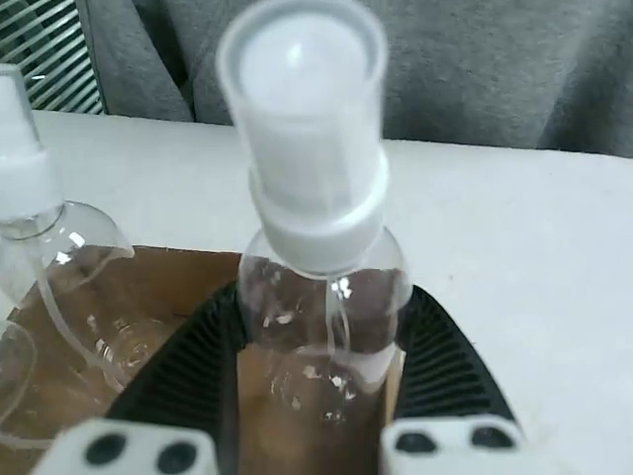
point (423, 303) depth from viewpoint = 125 mm
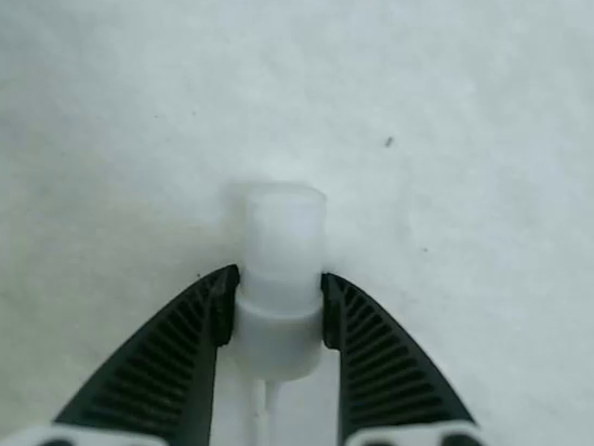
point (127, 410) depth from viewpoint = 87 mm
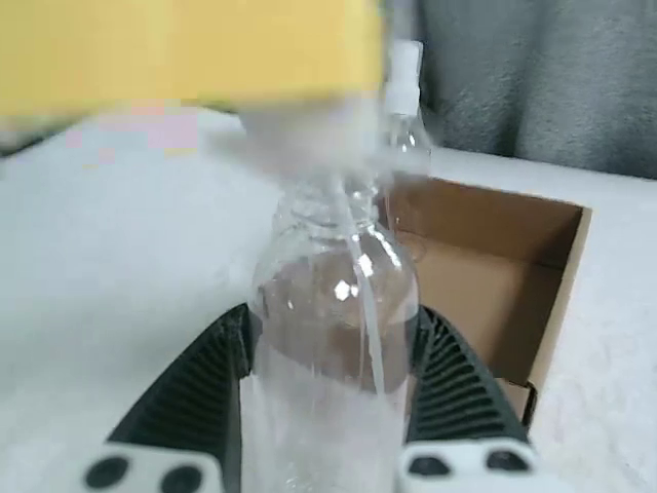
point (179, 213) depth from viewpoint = 420 mm
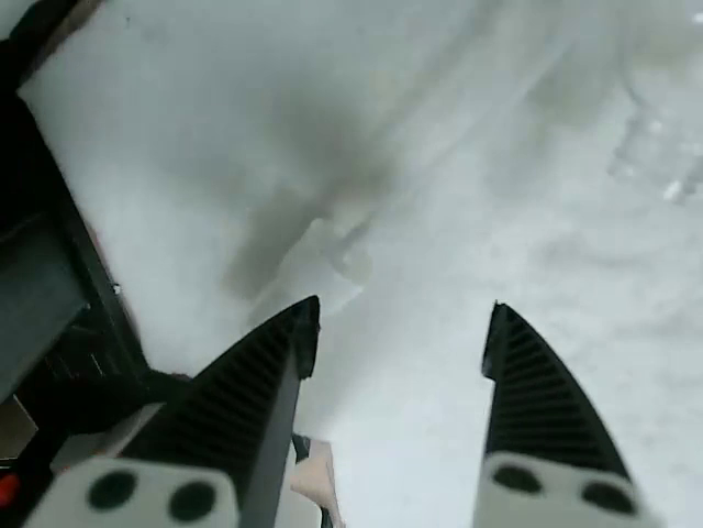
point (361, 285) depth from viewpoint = 159 mm
